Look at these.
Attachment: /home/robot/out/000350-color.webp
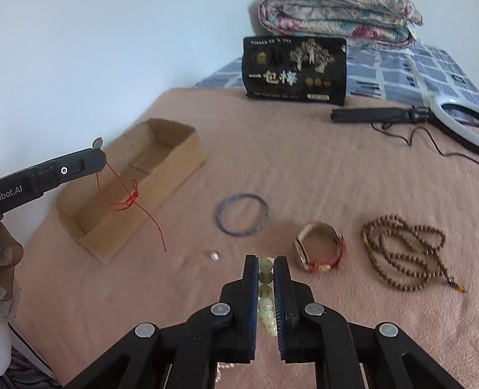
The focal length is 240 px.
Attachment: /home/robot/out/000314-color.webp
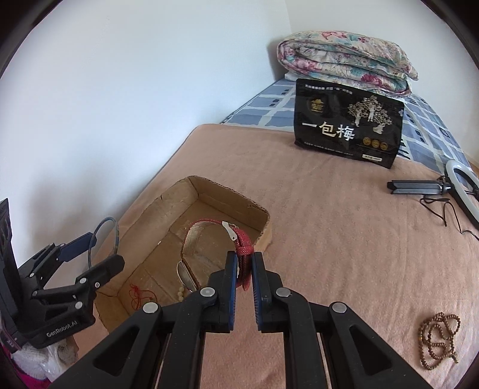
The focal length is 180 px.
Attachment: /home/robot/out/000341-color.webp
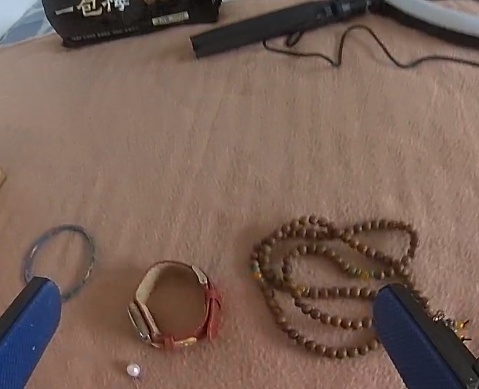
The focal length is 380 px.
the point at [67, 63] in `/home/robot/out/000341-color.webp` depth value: 456mm
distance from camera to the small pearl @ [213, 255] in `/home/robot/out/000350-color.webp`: 281mm
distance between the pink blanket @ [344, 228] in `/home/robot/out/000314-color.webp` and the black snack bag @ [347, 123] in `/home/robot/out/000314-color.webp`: 211mm
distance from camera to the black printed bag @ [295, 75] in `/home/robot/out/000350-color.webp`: 473mm
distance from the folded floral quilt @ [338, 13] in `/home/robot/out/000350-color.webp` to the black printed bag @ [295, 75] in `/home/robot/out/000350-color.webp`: 677mm
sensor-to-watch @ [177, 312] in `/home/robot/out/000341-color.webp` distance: 238mm
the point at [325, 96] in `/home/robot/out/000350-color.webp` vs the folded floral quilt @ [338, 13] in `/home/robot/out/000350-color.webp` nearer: the point at [325, 96] in `/home/robot/out/000350-color.webp`
